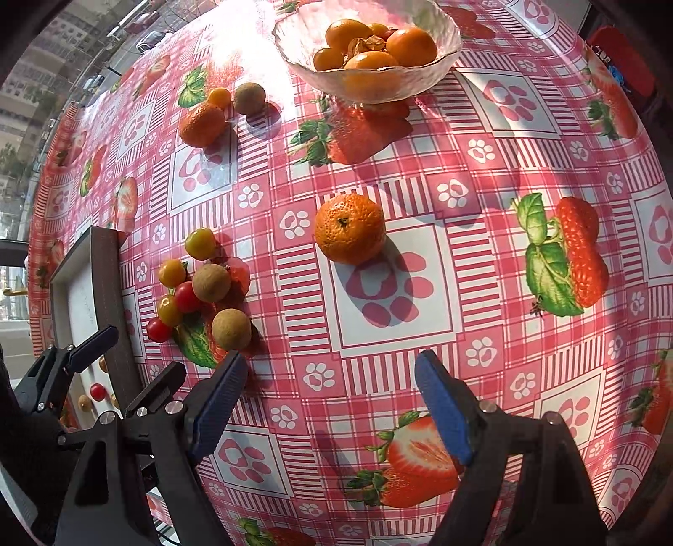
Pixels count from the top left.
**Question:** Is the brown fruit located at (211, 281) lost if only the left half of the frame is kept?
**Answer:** no

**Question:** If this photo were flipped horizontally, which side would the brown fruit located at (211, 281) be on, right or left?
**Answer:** right

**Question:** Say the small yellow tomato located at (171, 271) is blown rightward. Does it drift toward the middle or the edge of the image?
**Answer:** the middle

